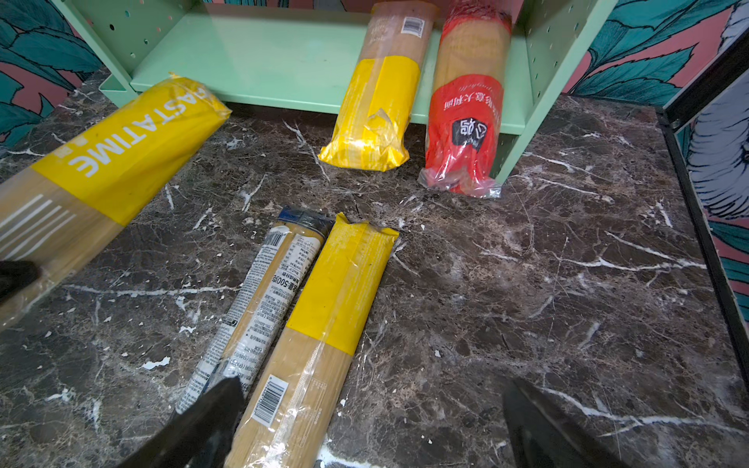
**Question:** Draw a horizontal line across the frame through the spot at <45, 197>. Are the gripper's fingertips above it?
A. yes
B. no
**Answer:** B

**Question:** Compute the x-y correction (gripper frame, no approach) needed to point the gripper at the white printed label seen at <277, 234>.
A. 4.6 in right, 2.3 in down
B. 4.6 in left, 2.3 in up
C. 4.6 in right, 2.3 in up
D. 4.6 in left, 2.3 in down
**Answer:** D

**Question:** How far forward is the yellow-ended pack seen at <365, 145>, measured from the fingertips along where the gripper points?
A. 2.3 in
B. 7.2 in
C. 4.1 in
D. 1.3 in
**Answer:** B

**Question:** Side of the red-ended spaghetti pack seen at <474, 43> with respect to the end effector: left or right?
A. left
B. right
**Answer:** B

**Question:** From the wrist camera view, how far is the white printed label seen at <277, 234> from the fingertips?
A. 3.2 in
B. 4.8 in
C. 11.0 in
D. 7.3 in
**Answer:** C

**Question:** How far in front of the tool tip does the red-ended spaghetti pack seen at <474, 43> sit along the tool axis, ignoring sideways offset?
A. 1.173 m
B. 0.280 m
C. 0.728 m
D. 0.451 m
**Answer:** B

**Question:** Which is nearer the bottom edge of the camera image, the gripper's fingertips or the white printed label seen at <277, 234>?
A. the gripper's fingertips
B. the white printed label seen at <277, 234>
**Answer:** A

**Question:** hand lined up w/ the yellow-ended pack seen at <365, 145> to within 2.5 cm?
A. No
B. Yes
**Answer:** A

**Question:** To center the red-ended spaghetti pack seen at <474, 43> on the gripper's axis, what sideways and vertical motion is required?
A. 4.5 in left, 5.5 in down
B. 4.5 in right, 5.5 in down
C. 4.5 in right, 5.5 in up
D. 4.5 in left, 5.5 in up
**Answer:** C

